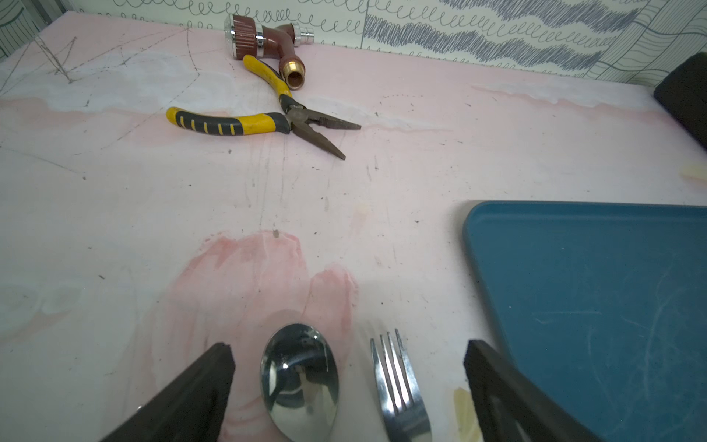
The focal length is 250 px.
To center the matching cow-handled steel fork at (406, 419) on the tool axis, the gripper moves 2.9 centimetres to the right and 5.6 centimetres down.
The hand is nearer to either the brown hose nozzle or the scratched blue plastic tray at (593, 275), and that one is the scratched blue plastic tray.
The fingertips would draw level with the matching cow-handled steel fork after a forward move of 0.7 centimetres.
